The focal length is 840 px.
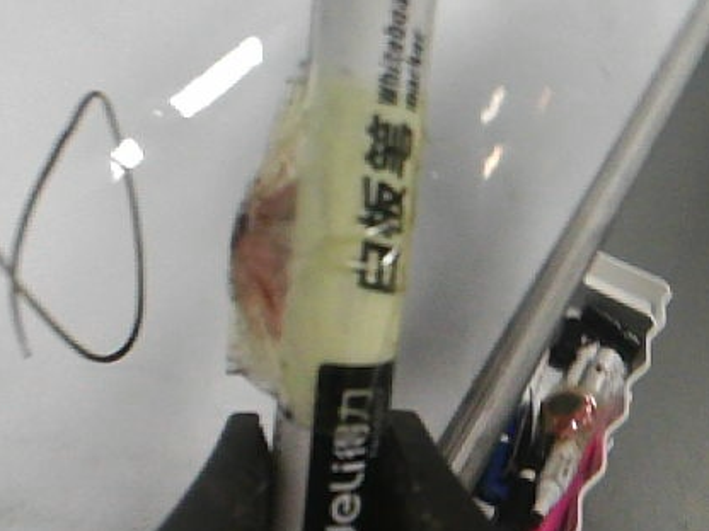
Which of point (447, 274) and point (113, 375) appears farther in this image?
point (447, 274)

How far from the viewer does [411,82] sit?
88 mm

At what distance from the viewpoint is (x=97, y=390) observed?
0.199 metres

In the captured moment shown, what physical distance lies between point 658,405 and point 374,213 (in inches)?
56.01

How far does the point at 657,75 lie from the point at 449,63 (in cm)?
18.1

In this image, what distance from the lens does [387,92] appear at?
86 mm

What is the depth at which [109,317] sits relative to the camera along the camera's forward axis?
0.670 feet

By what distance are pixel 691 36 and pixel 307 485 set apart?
1.493 feet

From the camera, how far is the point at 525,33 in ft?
1.142

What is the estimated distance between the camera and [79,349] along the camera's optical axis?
0.197 meters

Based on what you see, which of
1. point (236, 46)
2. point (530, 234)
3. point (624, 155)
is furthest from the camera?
point (624, 155)

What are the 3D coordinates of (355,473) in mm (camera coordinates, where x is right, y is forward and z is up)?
(0, 92, -22)

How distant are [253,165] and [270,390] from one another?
5.70 inches

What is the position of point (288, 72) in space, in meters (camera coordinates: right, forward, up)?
(-0.020, 0.251, 0.058)

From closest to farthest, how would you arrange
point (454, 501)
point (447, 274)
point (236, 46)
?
point (454, 501)
point (236, 46)
point (447, 274)

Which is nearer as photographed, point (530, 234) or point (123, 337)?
point (123, 337)

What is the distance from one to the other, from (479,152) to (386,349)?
23.3cm

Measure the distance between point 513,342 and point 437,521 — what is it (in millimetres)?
239

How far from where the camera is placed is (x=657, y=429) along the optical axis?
137.4 centimetres

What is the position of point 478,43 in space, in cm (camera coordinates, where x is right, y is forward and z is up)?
(4.8, 32.3, 8.6)

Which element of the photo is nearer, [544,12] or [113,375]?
[113,375]

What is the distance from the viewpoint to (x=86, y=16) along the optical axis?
21.2 cm

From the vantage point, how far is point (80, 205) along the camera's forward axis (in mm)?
204
